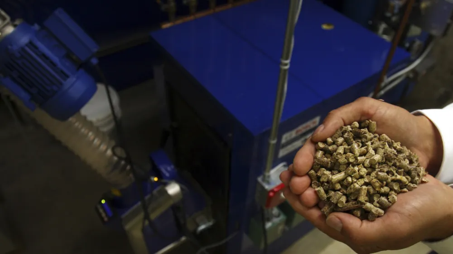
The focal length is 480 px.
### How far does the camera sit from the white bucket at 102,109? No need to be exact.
Approximately 258 centimeters.

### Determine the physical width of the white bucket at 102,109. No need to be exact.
I'd put it at 25 centimeters.

